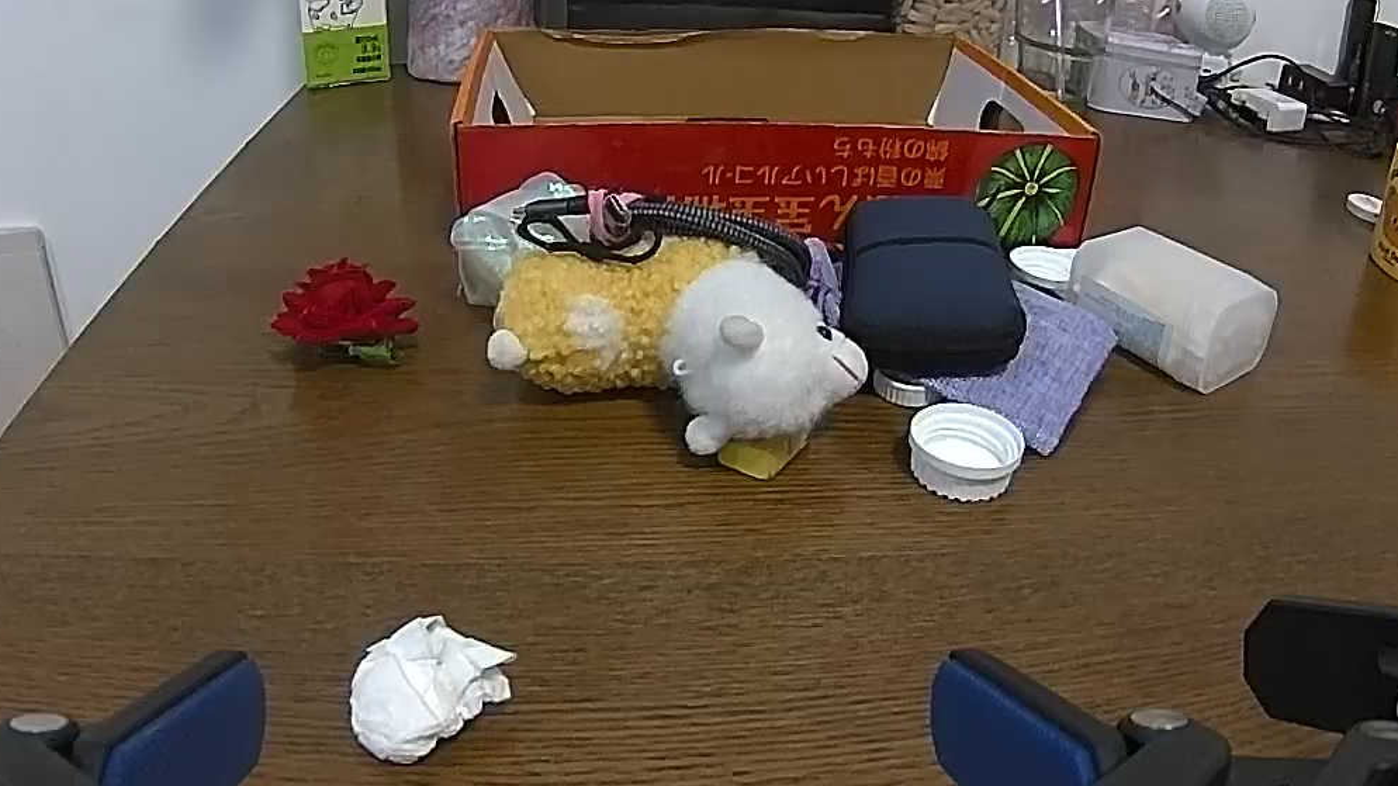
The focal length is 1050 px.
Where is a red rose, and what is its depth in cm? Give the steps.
Pixel: (348, 311)
Edges: (295, 288), (406, 335)
Size in the image = sqrt((406 - 295)**2 + (335 - 288)**2) = 121 px
Physical size ~ 5.2 cm
Distance = focal length * physical size / size in the image = 1050 * 5.2 / 121 = 45.1 cm
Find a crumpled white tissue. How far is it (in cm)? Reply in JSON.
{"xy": [424, 685], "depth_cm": 26.0}
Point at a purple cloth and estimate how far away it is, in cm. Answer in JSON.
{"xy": [1040, 376], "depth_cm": 39.9}
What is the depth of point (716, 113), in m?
0.72
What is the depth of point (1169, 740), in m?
0.09
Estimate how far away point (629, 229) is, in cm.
39.9
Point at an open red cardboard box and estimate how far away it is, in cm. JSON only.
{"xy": [770, 165], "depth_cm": 49.8}
